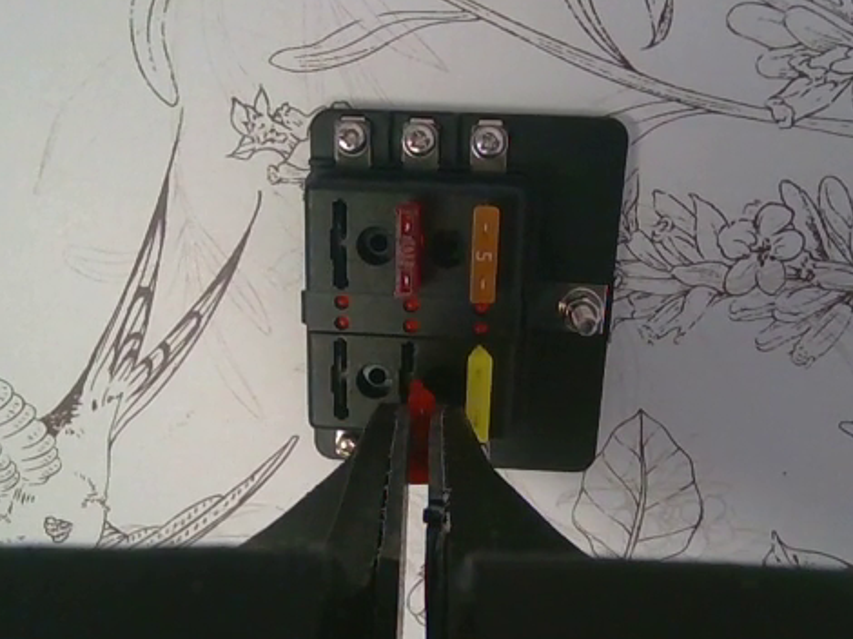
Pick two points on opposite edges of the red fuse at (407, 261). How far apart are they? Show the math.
Physical size ≈ 1.9 cm
Opposite edges: (407, 296), (409, 202)
Size in pixels = sqrt((409 - 407)^2 + (296 - 202)^2) = 94 px
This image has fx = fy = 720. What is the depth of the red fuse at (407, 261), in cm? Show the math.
Depth = focal length * physical size / size in pixels = 720 * 1.9 / 94 = 14.6 cm
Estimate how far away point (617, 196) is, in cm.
15.9
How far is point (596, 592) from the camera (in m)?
0.033
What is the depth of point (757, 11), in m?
0.151
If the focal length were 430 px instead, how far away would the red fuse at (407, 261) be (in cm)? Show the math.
Depth = focal length * physical size / size in pixels = 430 * 1.9 / 94 = 8.7 cm
